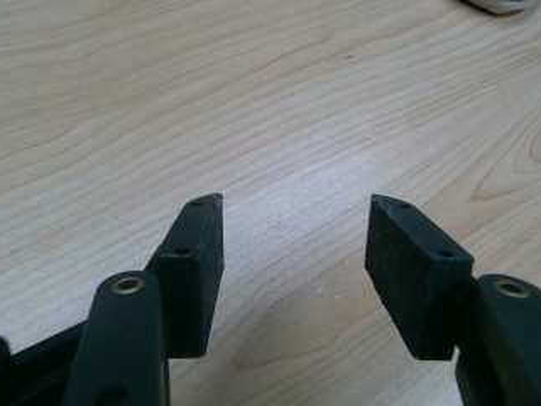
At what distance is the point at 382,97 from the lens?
0.204m

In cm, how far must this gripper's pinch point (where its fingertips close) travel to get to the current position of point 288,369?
5.1

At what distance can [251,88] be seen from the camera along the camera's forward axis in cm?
19.8

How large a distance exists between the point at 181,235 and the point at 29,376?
3.6cm

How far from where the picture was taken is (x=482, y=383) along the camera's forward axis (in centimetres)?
6.4

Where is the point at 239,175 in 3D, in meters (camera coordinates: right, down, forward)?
(-0.014, -0.013, 0.167)

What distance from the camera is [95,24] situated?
0.216 metres

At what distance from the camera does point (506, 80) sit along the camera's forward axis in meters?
0.222

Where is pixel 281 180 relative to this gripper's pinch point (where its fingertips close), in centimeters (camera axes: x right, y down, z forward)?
(-0.2, -1.8, 5.4)

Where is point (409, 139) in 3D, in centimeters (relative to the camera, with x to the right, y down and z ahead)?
(7.1, -3.2, 18.9)

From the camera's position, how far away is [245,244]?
14.9 centimetres

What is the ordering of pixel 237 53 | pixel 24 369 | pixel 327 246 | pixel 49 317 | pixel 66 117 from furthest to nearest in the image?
pixel 237 53 → pixel 66 117 → pixel 327 246 → pixel 49 317 → pixel 24 369

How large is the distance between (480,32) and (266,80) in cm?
15.6

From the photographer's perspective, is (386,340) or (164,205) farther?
(164,205)

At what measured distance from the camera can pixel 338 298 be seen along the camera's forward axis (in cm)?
14.1

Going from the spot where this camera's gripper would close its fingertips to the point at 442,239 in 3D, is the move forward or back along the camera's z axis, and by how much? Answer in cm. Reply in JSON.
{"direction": "back", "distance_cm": 3.6}

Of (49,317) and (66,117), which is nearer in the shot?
(49,317)

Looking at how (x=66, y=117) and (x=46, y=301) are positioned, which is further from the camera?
(x=66, y=117)

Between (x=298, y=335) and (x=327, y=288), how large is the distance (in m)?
0.022

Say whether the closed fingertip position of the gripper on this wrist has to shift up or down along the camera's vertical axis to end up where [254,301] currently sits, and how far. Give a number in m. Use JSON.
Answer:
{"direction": "down", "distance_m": 0.030}

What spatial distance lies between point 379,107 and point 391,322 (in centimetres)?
11.5

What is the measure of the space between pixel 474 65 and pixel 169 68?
0.183 meters

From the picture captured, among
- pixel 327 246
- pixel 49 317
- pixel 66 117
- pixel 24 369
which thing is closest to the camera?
pixel 24 369

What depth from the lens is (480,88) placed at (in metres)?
0.216

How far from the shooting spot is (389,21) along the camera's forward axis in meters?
0.245

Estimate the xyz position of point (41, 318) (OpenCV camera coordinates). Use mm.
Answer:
(-81, 41, 127)

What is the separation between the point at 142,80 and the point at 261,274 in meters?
0.125
